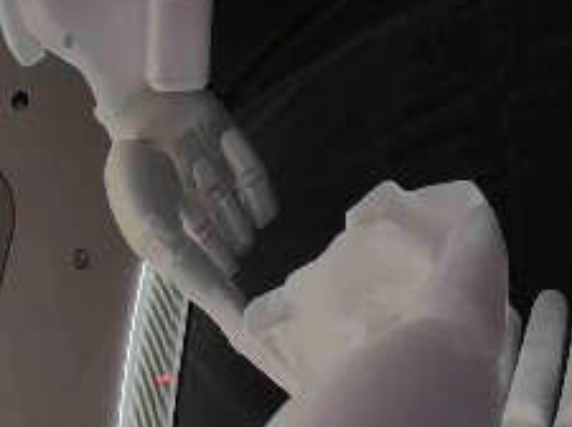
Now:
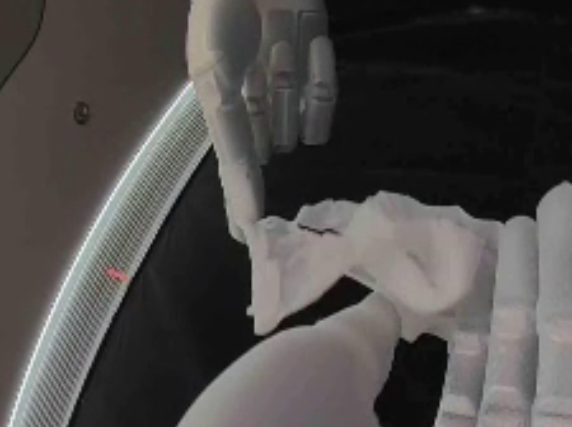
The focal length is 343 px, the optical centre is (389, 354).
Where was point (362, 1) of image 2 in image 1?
[288, 8]
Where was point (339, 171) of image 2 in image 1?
[324, 172]
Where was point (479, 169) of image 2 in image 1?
[450, 94]
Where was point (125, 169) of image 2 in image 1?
[138, 281]
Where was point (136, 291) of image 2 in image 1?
[185, 383]
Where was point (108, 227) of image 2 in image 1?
[141, 340]
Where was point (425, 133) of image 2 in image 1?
[390, 91]
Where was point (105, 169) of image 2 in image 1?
[120, 291]
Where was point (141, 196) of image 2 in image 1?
[161, 297]
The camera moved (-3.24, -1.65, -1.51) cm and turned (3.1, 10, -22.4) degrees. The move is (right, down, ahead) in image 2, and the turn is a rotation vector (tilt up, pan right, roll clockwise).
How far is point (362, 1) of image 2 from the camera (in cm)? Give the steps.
Match in image 1: (288, 8)
Lens distortion: too large to triangulate
Depth ≈ 101.6 cm
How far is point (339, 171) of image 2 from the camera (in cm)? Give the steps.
Match in image 1: (324, 172)
Lens distortion: too large to triangulate
Depth ≈ 89.4 cm
